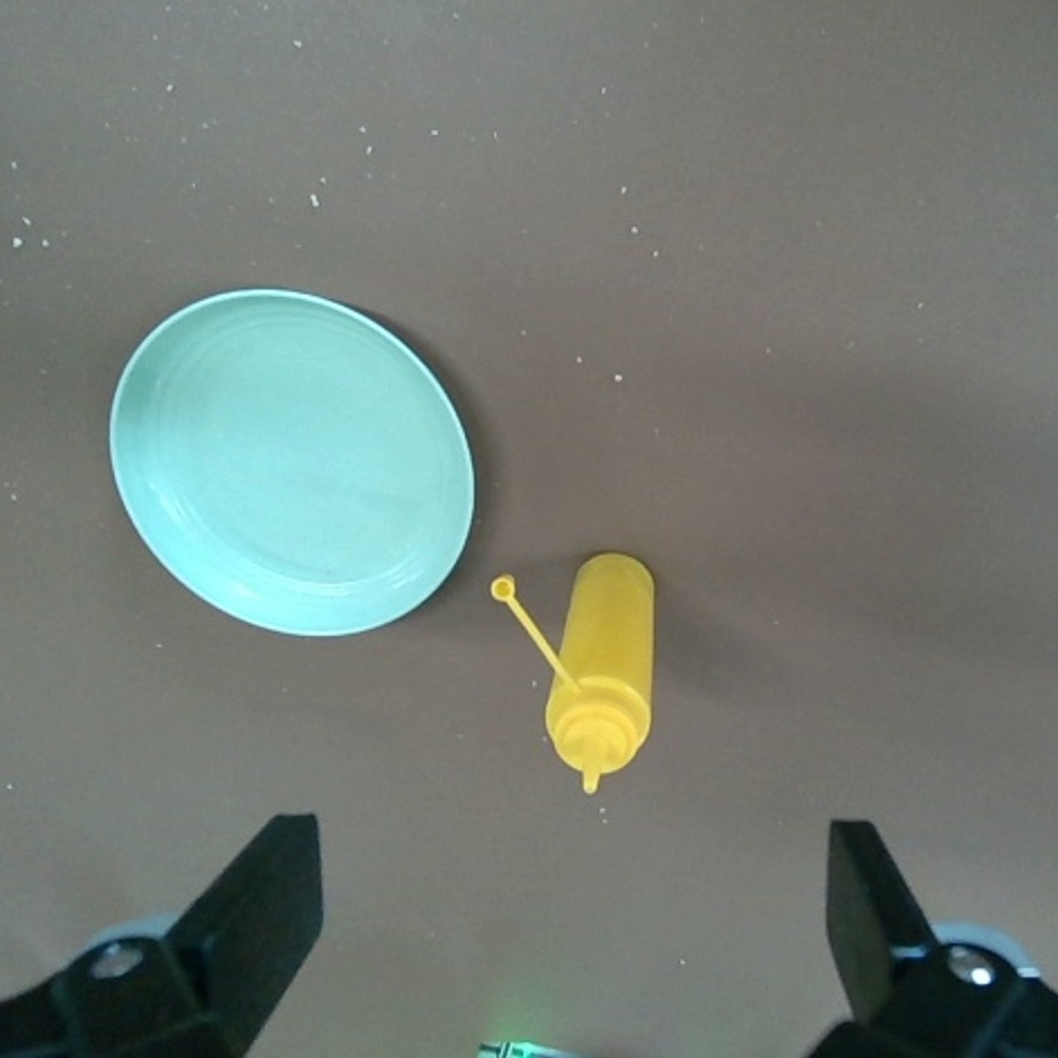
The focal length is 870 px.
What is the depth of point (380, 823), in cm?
59.8
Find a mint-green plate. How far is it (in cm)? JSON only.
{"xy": [293, 452], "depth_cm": 49.1}
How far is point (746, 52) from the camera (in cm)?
41.3
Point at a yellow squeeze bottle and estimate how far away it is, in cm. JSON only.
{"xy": [598, 708], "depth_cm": 37.6}
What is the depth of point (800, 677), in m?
0.542
